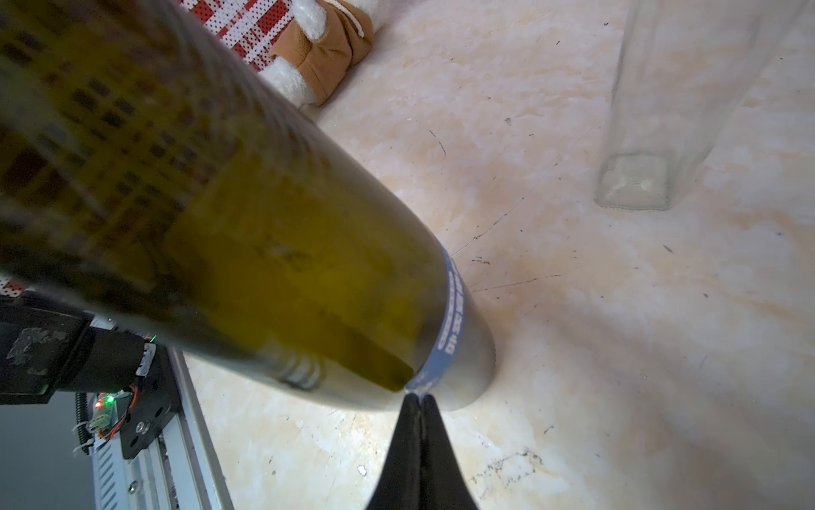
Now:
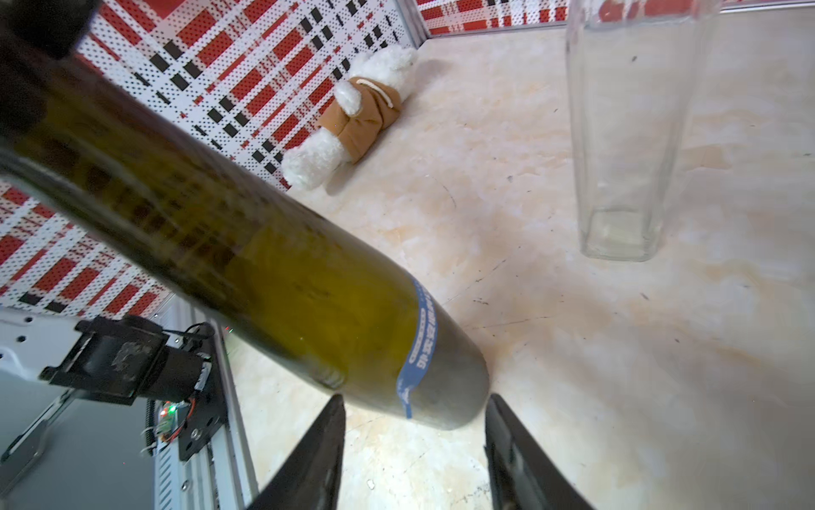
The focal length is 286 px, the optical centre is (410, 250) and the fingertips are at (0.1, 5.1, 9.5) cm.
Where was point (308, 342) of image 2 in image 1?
[271, 328]
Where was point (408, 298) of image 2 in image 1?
[431, 257]
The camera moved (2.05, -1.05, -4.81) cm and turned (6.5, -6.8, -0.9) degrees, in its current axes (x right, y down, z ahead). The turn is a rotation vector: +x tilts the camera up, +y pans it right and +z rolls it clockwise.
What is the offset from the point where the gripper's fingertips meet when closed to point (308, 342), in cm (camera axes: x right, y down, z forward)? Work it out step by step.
Same point in image 1: (271, 328)
Lens distortion: small, but non-square pixels can throw off triangulation
Depth by eye ≈ 11.1 cm
Right of the camera ≈ -4.0 cm
Down from the camera ≈ 3.3 cm
Offset = (right, down, depth) - fingertips = (-4.0, 3.3, 11.1) - (0.1, 5.1, 9.5) = (-4.1, -1.8, 1.6) cm
Is that point where the fingertips would close? no
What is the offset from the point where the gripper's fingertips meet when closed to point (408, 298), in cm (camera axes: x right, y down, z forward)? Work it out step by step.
Same point in image 1: (431, 257)
Lens distortion: small
Corrected for the turn = (431, 257) rotated by (-6.5, 6.8, 0.9) degrees = (466, 291)
Parallax in x = 466 - 408 = 58 px
Pixels from centre = 466 - 410 = 56 px
Depth = (focal length × move right - pixels from centre × move ahead) / parallax = (286 × 2.05 - 56 × (-4.81)) / 58 = (586.3 - (-269.36)) / 58 = 855.66 / 58 = 14.8 cm
Right of the camera ≈ -0.1 cm
Down from the camera ≈ 2.3 cm
Offset = (right, down, depth) - fingertips = (-0.1, 2.3, 14.8) - (0.1, 5.1, 9.5) = (-0.2, -2.8, 5.3) cm
Is that point where the fingertips would close? no
